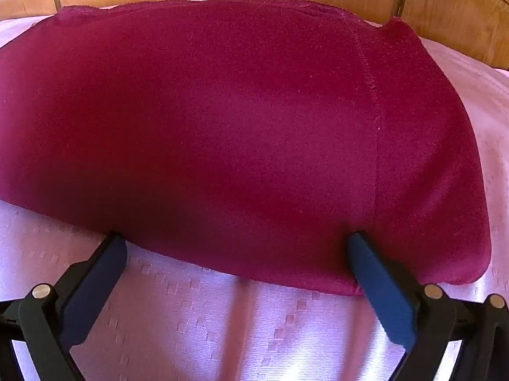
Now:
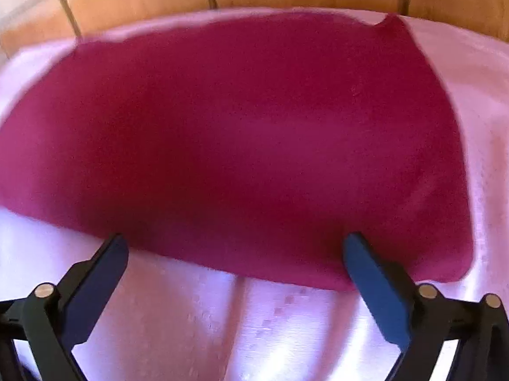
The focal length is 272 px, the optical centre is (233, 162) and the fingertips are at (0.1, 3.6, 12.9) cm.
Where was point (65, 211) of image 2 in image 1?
[31, 192]
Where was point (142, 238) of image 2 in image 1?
[125, 229]
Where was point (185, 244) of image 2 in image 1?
[174, 240]
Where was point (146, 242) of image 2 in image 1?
[129, 234]
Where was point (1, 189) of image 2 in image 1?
out of view
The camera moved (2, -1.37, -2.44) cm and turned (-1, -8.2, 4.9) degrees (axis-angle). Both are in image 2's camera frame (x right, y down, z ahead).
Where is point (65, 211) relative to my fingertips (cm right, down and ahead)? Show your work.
Same point in image 1: (31, 192)
Lens distortion: too large to triangulate
Estimated depth ≈ 16.0 cm
Right of the camera ≈ -11.7 cm
Down from the camera ≈ 3.4 cm
Offset = (right, down, depth) − fingertips = (-11.7, 3.4, 16.0) − (0.1, 3.6, 12.9) = (-11.8, -0.2, 3.1) cm
Would the fingertips close on that exact spot? no
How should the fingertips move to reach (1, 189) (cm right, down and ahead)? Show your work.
Same point in image 1: out of view, so can't triangulate
Estimated depth ≈ 18.6 cm
Right of the camera ≈ -22.0 cm
Down from the camera ≈ 2.6 cm
Offset = (right, down, depth) − fingertips = (-22.0, 2.6, 18.6) − (0.1, 3.6, 12.9) = (-22.1, -1.0, 5.7) cm
Would the fingertips close on that exact spot? no
